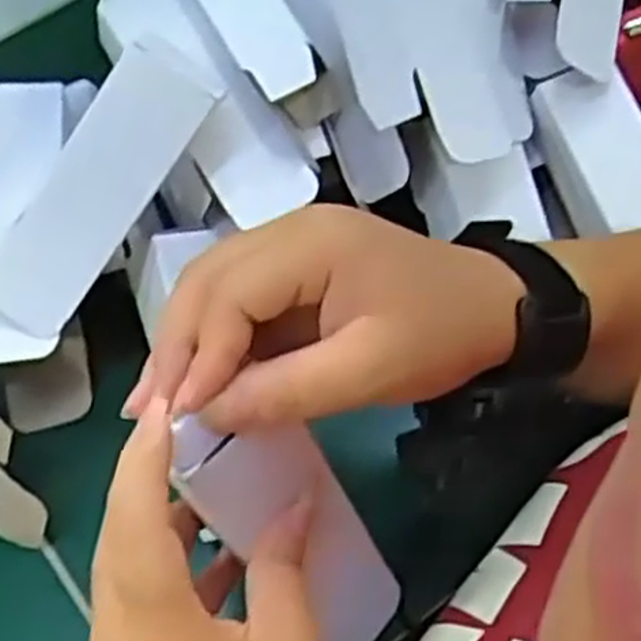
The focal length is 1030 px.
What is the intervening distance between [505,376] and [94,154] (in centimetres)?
20.9

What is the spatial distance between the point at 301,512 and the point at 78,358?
0.205 metres

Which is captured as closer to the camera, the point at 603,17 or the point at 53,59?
the point at 603,17

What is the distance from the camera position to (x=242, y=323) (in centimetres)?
31.0

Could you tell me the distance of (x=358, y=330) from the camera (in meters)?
0.313

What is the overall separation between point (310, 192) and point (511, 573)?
18.7cm

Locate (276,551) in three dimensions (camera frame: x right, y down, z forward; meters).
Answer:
(-0.014, 0.076, 0.342)

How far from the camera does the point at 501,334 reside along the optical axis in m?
0.330

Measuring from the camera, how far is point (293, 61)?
443 mm

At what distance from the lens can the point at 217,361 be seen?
31.4 centimetres

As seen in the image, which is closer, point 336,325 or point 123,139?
point 336,325

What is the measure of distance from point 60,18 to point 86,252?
205 mm

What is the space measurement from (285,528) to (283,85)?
196 millimetres

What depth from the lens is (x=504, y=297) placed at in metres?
0.332

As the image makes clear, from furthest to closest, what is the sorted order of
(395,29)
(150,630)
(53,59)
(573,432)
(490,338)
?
1. (53,59)
2. (395,29)
3. (573,432)
4. (490,338)
5. (150,630)

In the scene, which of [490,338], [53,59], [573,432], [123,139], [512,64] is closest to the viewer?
[490,338]

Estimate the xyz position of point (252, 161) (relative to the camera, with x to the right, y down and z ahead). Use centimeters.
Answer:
(-3.0, -7.0, 45.1)

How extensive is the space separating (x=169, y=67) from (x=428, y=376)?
18.7cm

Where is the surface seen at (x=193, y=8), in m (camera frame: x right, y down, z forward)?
(-0.058, -0.142, 0.465)

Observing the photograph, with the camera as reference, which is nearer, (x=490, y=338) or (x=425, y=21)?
(x=490, y=338)

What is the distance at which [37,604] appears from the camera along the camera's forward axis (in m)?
0.531

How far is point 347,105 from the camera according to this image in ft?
1.625

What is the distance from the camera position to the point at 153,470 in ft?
0.999
